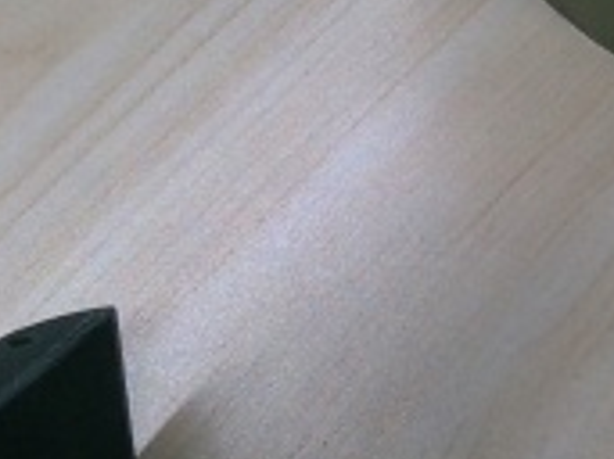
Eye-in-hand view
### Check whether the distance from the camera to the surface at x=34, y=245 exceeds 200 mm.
no

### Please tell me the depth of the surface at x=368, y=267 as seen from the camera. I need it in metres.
Roughly 0.112 m.

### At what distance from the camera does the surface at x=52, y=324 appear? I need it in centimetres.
Approximately 8.6 cm.

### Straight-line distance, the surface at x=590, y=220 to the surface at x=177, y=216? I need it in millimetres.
Somewhere around 61 mm.

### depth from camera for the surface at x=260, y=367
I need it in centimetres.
The surface at x=260, y=367 sits about 10.7 cm away.

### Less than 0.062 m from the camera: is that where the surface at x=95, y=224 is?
no

